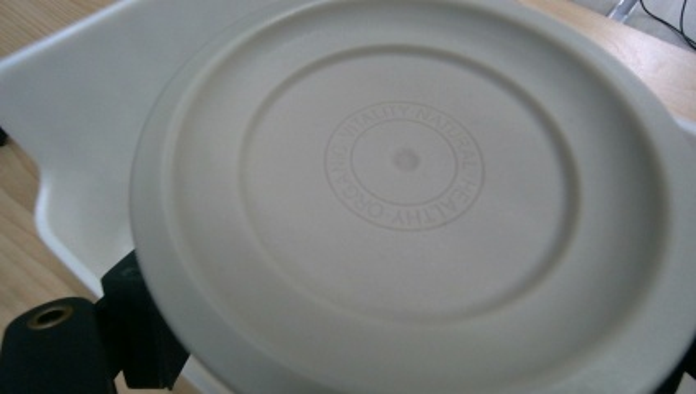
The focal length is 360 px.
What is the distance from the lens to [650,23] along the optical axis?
1491 millimetres

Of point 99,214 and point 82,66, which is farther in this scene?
point 99,214

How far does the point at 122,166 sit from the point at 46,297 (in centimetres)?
7.0

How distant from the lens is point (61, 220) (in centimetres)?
13.1

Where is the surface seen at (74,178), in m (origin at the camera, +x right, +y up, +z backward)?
(-0.106, 0.007, -0.137)

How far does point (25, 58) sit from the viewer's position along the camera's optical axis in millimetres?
107

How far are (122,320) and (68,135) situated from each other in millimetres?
99

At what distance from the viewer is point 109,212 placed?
0.518ft

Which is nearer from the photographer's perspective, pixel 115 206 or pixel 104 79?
pixel 104 79

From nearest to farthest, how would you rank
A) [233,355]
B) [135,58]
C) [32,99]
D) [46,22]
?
[233,355]
[32,99]
[135,58]
[46,22]

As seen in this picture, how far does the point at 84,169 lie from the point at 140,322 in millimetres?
105

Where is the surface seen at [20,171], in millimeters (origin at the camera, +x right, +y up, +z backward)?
(-177, 14, -192)

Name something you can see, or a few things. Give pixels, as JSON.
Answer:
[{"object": "round white plate", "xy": [402, 204]}]

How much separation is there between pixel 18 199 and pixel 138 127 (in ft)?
0.299

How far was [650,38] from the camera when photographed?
0.983ft

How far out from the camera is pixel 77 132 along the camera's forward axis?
131 millimetres

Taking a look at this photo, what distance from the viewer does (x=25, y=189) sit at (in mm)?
186

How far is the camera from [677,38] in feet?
4.503
